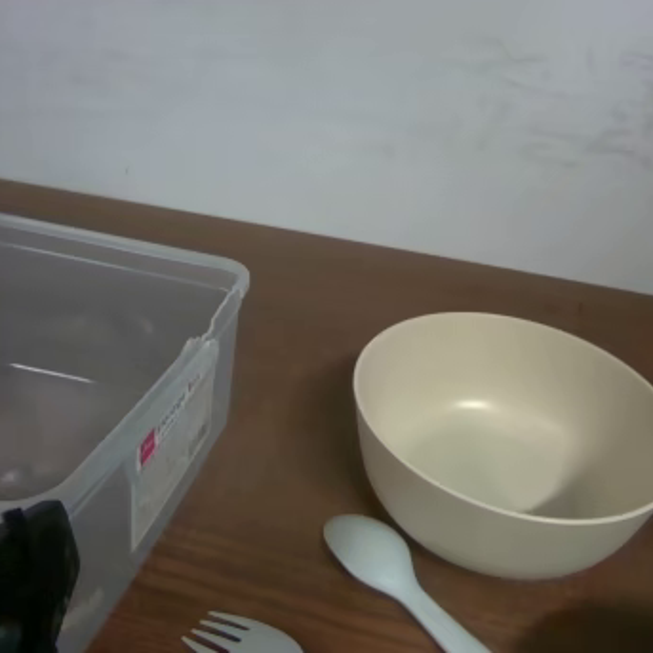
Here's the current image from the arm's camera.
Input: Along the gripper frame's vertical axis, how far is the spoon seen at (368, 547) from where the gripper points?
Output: Shift 15.4 cm down to line up.
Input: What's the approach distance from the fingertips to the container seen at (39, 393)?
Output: Around 24.1 cm to go.
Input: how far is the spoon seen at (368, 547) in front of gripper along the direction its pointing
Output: Something like 14.8 cm.
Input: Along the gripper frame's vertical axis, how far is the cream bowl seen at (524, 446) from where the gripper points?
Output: Move 16.4 cm down.
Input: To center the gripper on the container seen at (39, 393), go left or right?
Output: Left, no doubt.
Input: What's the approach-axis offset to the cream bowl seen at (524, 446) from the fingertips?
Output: Estimated 23.9 cm.
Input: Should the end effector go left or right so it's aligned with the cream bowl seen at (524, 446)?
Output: Easy: right.
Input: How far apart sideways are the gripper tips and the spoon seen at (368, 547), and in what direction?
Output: Around 0.3 cm left.
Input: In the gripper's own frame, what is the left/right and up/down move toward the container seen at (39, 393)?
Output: Shift 20.2 cm left and 12.8 cm down.
